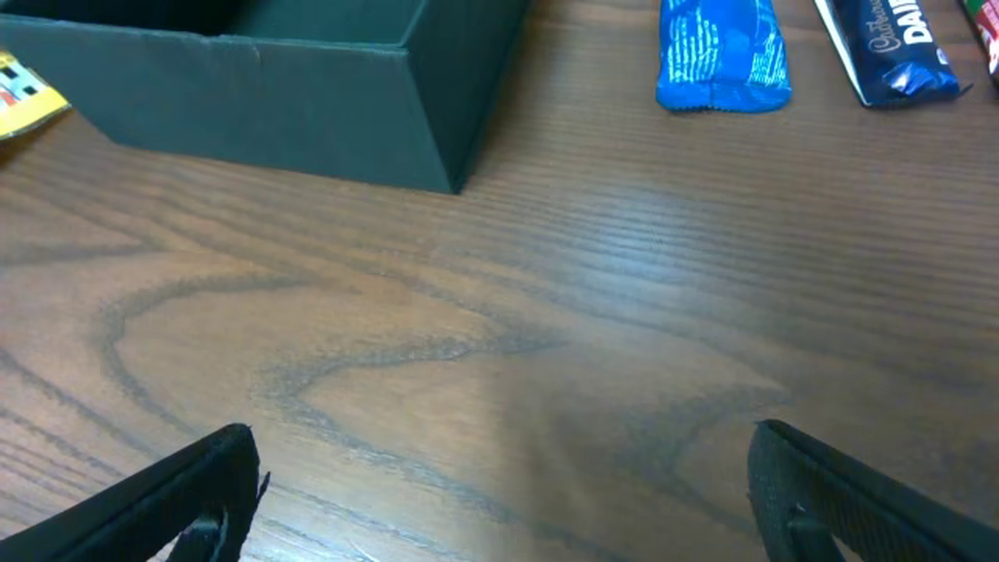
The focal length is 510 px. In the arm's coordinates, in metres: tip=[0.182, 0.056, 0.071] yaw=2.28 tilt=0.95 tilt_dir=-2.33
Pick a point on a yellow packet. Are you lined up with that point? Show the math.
Yellow packet: pixel (33, 102)
Spot straight below the gripper: (530, 509)
Gap right in the picture ≈ -0.285 m
Gap up in the picture ≈ 0.218 m
Picture right, in the arm's axes = (cos(yaw), sin(yaw)) = (cos(2.28), sin(2.28)) = (-0.651, 0.759)
Picture up, in the arm's axes = (-sin(yaw), cos(yaw)) = (-0.759, -0.651)
Move = gap right × picture right + gap up × picture up = -0.285 × (-0.651, 0.759) + 0.218 × (-0.759, -0.651) = (0.020, -0.358) m
New position = tip + move = (0.182, 0.056) + (0.020, -0.358) = (0.202, -0.302) m
Length of the move = √(0.020² + (-0.358)²) = 0.359 m
Lined up (within 0.02 m)? 0.359 ≥ 0.02, so no
